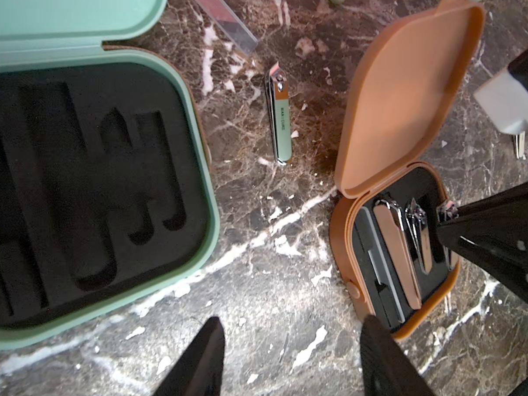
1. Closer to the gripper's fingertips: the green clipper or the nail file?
The green clipper.
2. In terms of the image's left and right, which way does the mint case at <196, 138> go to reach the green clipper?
Right.
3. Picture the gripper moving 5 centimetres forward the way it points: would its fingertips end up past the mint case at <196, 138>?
No.
